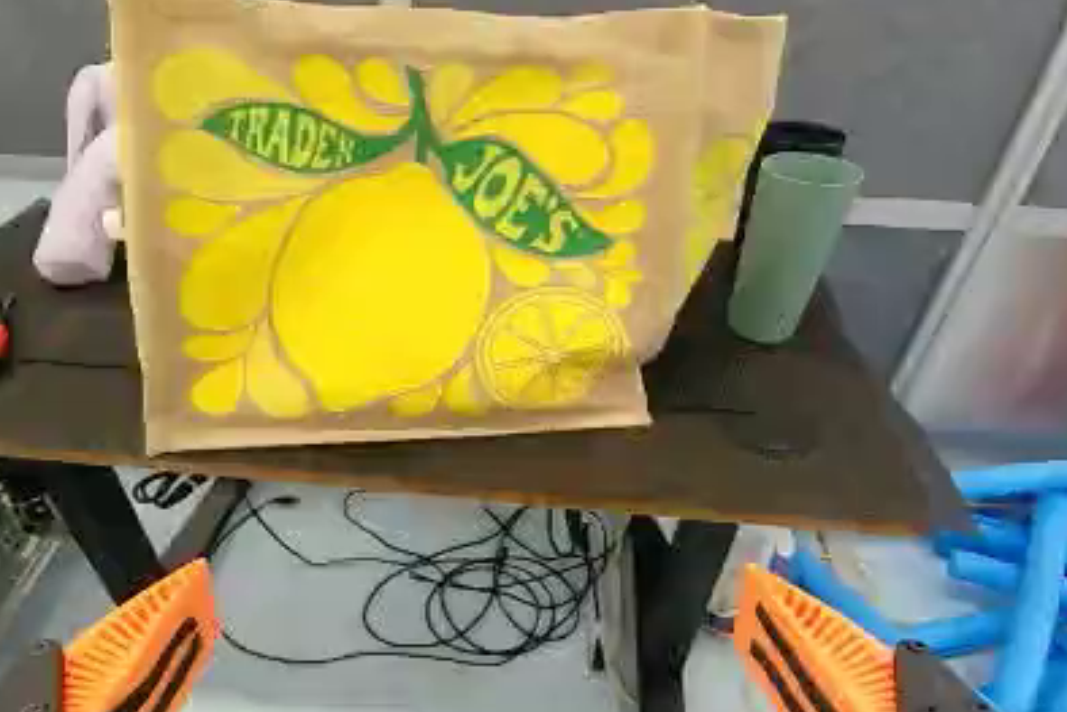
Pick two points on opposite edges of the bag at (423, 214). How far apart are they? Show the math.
Real size ~ 31.3 cm
Edge pixels: (400, 440), (445, 9)
Size in the image = sqrt((445 - 400)**2 + (440 - 9)**2) = 433 px
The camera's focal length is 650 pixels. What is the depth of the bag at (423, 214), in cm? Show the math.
Distance = focal length * real size / size in the image = 650 * 31.3 / 433 = 47.0 cm
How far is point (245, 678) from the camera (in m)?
1.066
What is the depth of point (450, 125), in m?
0.472
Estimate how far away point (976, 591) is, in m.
1.196
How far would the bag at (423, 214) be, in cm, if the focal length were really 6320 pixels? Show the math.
Distance = focal length * real size / size in the image = 6320 * 31.3 / 433 = 456.8 cm
